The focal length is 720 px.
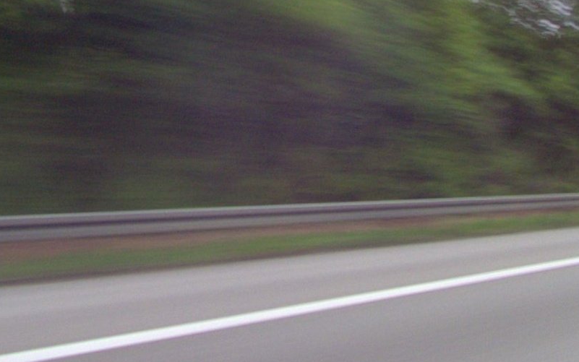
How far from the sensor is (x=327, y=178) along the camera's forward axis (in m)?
21.0

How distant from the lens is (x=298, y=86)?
17.8 m

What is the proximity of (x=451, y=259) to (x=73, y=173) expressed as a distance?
7.52 metres

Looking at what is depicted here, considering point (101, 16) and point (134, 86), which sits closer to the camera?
point (101, 16)

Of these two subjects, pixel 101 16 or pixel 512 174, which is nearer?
pixel 101 16

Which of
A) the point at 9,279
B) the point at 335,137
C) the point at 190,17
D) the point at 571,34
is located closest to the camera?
the point at 9,279

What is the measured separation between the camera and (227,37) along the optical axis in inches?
653

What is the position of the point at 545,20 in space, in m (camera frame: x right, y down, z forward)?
(10.06, -6.10, 29.01)

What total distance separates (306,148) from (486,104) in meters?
7.84

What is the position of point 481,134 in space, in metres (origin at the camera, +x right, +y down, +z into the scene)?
(6.20, -1.48, 23.79)

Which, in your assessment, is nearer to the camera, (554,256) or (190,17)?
(554,256)

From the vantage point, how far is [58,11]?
45.7 ft

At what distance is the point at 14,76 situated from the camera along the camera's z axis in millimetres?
13279

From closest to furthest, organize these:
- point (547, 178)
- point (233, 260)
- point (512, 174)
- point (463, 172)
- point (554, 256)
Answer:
point (233, 260) < point (554, 256) < point (463, 172) < point (512, 174) < point (547, 178)

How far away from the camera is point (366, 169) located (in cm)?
1983

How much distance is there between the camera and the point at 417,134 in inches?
827

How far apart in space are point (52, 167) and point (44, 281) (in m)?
6.57

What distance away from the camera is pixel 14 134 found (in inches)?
498

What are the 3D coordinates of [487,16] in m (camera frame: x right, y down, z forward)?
(7.70, -6.19, 28.54)

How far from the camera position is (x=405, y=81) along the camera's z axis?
68.0 feet

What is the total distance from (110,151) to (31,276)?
20.0 ft

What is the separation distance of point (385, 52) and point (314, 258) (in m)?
10.3

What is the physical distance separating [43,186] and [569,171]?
21.2 meters
